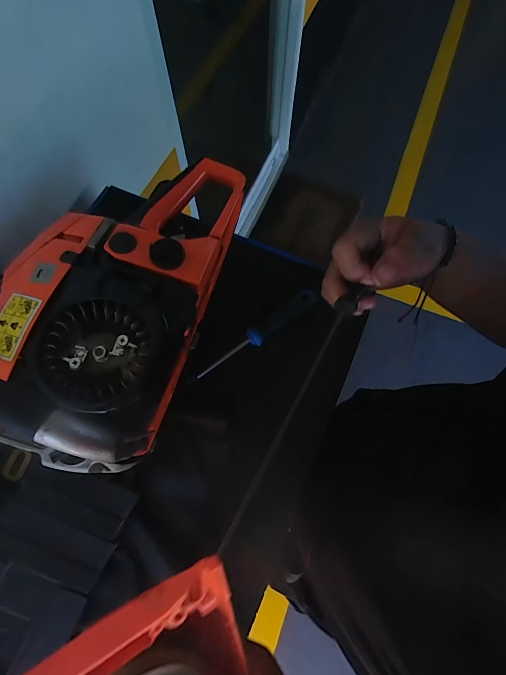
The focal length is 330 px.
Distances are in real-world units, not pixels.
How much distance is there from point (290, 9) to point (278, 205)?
846 millimetres

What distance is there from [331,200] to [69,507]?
1549 mm

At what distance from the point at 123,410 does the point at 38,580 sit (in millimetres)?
220

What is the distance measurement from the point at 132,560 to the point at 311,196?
155.9cm

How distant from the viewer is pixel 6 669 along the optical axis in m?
0.32

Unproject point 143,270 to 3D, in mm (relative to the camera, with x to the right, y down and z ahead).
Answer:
(-112, -69, 338)

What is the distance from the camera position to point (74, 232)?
1.124 ft

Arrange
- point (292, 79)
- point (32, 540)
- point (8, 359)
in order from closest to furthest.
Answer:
point (8, 359) → point (32, 540) → point (292, 79)

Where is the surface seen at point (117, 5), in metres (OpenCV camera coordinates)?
(-0.205, -0.502, 0.500)

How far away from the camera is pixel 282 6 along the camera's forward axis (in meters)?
1.47

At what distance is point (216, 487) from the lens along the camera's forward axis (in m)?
0.40

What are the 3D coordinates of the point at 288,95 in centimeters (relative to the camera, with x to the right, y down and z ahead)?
(21.0, -142.2, 194.3)

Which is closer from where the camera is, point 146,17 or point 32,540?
point 32,540

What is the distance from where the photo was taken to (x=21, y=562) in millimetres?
339

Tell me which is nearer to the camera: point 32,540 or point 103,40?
point 32,540

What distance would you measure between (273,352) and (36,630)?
380 mm

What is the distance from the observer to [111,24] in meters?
0.51

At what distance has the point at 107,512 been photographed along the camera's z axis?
36.2 centimetres

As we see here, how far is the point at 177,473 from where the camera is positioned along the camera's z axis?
39.3cm

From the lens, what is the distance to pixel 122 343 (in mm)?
308

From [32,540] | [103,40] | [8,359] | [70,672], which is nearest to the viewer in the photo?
[70,672]

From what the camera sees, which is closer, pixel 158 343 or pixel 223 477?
pixel 158 343

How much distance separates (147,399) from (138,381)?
0.02 metres
